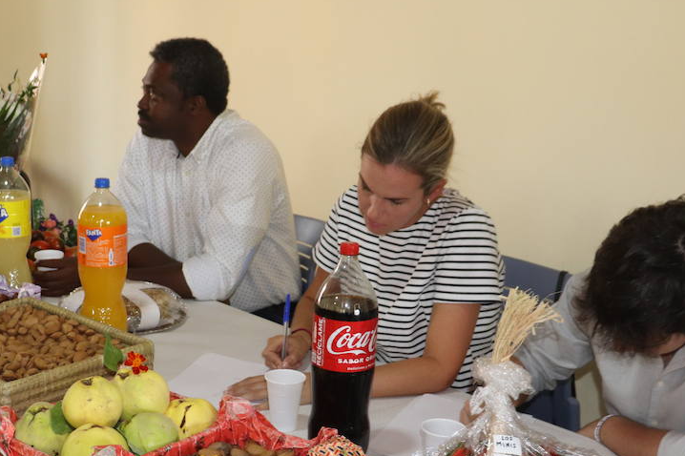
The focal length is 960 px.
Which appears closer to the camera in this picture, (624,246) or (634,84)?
(624,246)

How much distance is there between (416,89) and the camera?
2946 mm

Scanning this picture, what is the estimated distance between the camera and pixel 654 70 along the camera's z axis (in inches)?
96.6

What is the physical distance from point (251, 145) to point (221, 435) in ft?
4.21

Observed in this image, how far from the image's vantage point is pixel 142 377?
4.96 ft

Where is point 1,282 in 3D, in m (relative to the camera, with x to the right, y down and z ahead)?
(-0.75, 0.12, 2.03)

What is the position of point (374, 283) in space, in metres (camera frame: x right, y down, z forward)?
(0.07, 0.12, 2.15)

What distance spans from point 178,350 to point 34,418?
551 mm

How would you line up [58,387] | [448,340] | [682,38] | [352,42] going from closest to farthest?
[58,387] → [448,340] → [682,38] → [352,42]

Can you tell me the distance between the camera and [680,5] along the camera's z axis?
7.88ft

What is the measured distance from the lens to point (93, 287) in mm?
1982

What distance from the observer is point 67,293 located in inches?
88.6

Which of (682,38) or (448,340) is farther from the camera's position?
(682,38)

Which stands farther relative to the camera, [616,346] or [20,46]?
[20,46]

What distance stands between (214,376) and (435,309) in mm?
458

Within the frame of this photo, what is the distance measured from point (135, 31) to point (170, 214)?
1.27 metres

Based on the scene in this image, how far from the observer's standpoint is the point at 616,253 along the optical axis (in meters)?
1.64

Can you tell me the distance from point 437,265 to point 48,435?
903mm

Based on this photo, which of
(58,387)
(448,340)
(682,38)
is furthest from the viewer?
(682,38)

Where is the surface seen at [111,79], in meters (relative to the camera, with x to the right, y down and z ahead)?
(-0.95, -0.61, 3.93)

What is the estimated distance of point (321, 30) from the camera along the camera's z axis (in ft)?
10.5

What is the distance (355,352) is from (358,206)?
81 cm

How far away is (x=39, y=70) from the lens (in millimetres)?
2731
